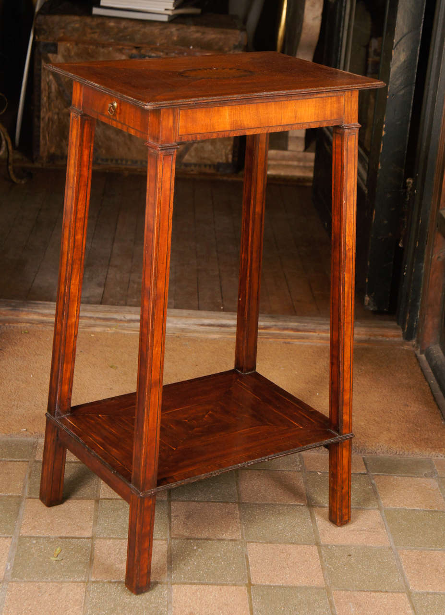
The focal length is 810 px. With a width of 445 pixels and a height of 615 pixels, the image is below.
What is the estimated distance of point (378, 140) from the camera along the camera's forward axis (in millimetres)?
3494

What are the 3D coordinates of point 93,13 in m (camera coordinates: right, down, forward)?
(-0.84, -1.91, 5.28)

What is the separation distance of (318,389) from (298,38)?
10.2 ft

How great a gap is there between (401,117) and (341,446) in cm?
169

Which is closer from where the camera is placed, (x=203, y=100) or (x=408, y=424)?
(x=203, y=100)

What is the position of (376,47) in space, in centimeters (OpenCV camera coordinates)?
(72, -122, 381)

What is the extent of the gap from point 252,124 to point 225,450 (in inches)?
33.6

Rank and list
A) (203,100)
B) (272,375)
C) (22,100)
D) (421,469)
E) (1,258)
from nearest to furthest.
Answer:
(203,100) → (421,469) → (272,375) → (1,258) → (22,100)

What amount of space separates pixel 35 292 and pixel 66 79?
207 cm

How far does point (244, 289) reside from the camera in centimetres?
249

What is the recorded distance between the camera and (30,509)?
2309 millimetres

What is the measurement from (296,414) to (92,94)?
106 cm

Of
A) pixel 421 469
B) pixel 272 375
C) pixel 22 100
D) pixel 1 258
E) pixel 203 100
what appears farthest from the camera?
pixel 22 100

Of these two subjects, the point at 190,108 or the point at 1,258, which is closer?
the point at 190,108

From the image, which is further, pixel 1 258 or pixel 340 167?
pixel 1 258

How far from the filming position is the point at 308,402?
2963 millimetres

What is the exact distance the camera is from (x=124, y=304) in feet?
12.1

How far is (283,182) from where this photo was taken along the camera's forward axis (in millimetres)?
5465

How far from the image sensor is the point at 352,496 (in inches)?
97.2

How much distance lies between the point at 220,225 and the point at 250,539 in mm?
2687

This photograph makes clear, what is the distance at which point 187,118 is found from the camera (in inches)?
68.0

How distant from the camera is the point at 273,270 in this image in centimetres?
414

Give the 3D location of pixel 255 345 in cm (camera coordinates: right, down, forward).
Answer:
(10, 12, 257)
